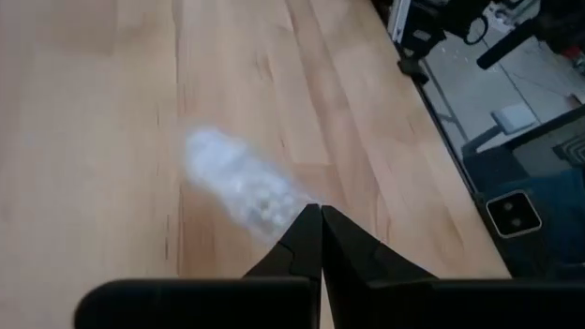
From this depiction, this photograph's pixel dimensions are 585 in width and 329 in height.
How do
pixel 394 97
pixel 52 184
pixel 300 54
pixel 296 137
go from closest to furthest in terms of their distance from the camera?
pixel 52 184 < pixel 296 137 < pixel 300 54 < pixel 394 97

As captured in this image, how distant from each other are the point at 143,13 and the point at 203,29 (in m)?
0.053

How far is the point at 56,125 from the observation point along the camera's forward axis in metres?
0.189

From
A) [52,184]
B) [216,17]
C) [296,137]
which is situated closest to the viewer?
[52,184]

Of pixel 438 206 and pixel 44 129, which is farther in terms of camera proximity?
pixel 438 206

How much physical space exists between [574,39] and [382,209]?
497 mm

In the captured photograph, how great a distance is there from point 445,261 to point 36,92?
0.353 m

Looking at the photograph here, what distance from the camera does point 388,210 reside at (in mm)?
286

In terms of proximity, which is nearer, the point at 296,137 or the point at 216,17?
the point at 296,137

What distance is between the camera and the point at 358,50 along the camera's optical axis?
424 mm

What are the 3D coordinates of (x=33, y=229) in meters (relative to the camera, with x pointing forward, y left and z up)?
(0.157, 0.136, -0.034)

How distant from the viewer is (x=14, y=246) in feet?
0.492

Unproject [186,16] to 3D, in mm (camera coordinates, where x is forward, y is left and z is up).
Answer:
(296, 103, 144)

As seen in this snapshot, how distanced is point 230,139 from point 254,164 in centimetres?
2.8

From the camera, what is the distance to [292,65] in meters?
0.334

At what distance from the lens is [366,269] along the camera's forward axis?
0.203 ft

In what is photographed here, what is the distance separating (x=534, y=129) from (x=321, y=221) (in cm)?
128.8

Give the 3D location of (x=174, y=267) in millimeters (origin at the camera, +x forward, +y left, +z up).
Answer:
(178, 70, -61)

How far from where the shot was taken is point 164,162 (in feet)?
0.685

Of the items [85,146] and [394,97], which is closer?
[85,146]

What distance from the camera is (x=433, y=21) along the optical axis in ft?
2.027

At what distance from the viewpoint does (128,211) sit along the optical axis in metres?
0.182

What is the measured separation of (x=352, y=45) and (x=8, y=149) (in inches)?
15.07
